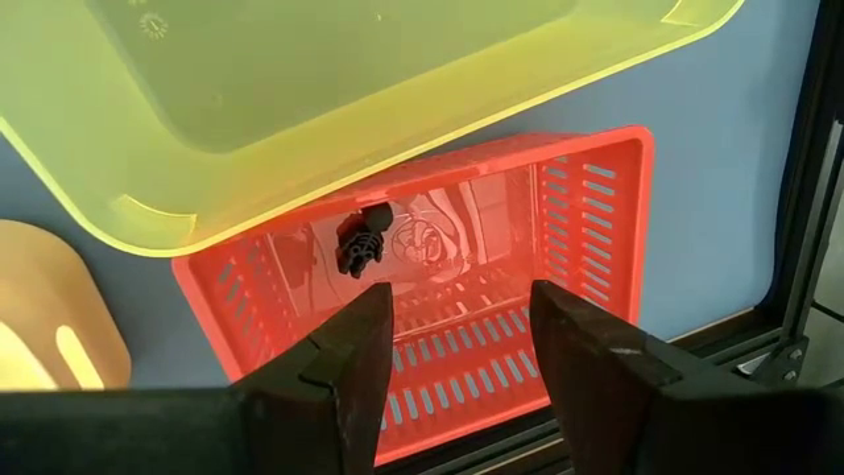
The red slotted tray near (x=580, y=251) stays where it is. Does the yellow tray near (x=330, y=106) need to be moved left or right to reach it?
Answer: Right.
If the gripper has to get closer to the yellow tray near (x=330, y=106), which way should it move vertically in the image, down or up?
Answer: Up.
To head to the red slotted tray near (x=580, y=251), should the yellow tray near (x=330, y=106) move down or up in the image?
Answer: Down.
